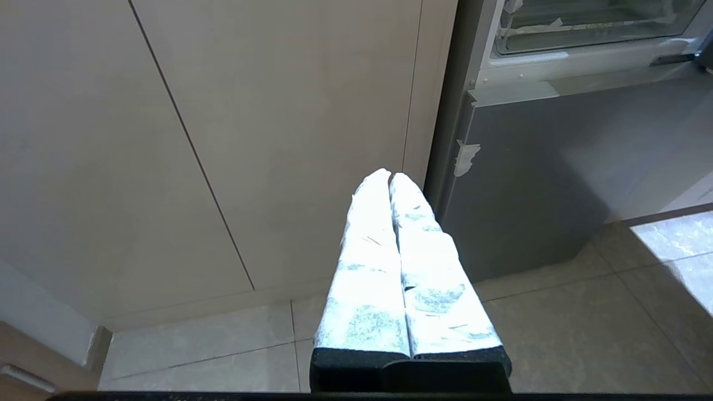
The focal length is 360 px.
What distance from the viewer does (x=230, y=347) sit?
3.691 ft

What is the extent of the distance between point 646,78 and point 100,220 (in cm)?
119.7

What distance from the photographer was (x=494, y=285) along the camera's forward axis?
51.04 inches

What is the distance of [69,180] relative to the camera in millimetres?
703

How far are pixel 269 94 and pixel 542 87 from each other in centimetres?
54.1

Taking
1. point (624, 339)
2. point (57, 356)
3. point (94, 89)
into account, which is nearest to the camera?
point (94, 89)

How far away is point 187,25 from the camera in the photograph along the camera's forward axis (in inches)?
21.91

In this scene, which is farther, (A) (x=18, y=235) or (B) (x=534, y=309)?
(B) (x=534, y=309)

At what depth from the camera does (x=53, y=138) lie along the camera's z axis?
0.636 metres

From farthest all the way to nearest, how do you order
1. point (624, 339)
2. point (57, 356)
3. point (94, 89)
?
point (624, 339), point (57, 356), point (94, 89)

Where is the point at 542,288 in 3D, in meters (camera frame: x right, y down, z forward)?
(0.666, 0.306, 1.292)

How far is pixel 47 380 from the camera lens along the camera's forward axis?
2.929 feet

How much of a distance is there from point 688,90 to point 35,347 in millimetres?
1598

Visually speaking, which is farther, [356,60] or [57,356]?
[57,356]

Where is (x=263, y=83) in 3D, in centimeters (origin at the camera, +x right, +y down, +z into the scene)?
(-16.0, -20.9, 65.5)

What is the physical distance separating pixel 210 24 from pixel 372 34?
10.26 inches

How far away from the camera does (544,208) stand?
102.9 centimetres

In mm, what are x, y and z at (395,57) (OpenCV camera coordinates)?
(77, -266, 681)

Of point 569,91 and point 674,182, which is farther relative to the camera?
point 674,182

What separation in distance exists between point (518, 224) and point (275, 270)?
2.375 feet

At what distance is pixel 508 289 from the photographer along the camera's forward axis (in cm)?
128.4

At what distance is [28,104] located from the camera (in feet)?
1.927

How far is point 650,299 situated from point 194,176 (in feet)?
4.935
